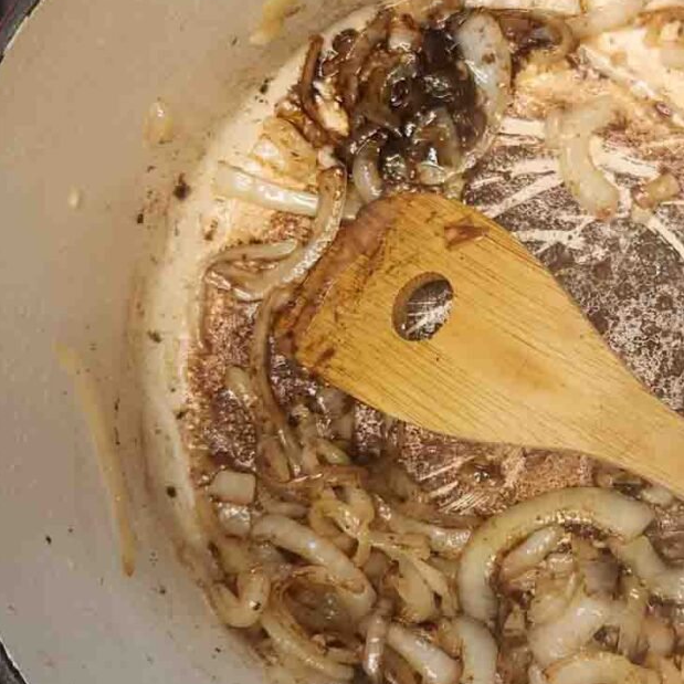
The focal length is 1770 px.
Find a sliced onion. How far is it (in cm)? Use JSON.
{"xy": [534, 518], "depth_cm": 48.8}
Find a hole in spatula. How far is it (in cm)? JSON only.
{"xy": [422, 307], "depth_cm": 49.2}
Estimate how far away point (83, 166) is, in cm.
46.0
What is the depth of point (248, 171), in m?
0.507
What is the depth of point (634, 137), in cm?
50.9
